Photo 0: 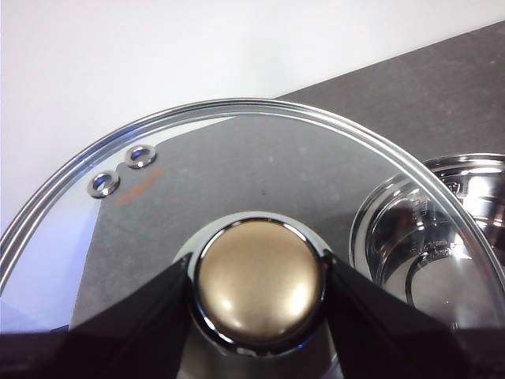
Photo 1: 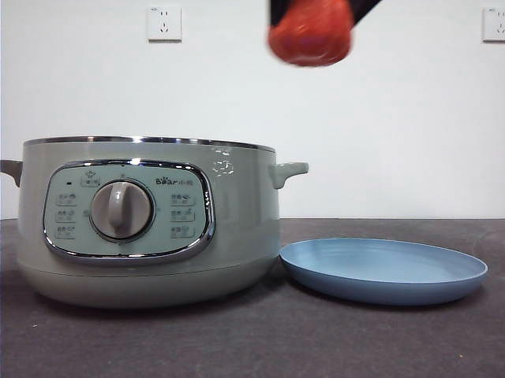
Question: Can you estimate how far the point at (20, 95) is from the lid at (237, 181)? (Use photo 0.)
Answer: 48 cm

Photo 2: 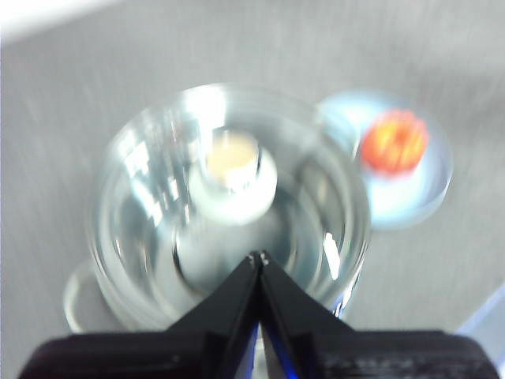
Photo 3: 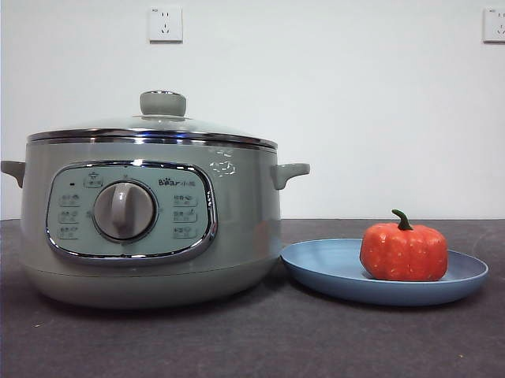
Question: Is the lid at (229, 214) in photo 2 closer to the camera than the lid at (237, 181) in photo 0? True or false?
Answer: true

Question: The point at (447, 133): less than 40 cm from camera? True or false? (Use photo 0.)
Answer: false

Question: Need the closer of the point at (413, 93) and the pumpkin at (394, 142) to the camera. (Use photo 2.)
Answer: the pumpkin at (394, 142)

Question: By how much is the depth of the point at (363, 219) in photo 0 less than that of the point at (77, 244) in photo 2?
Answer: 6 cm

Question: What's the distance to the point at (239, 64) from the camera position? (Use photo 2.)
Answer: 60 cm

